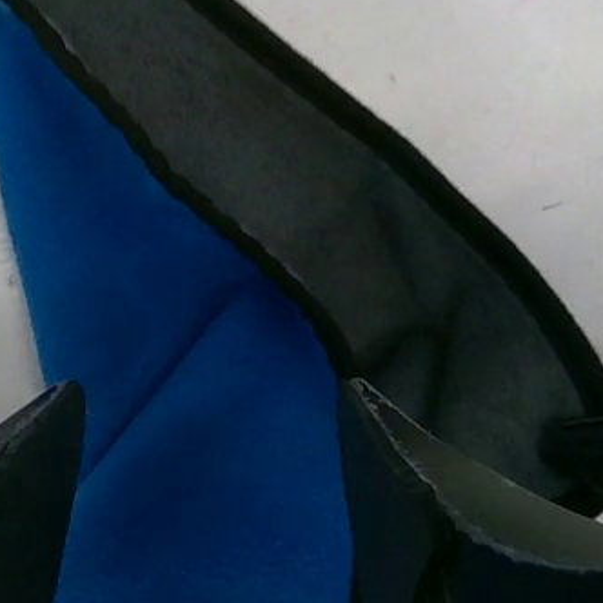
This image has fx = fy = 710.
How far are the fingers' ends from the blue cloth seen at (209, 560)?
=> Roughly 2.4 inches
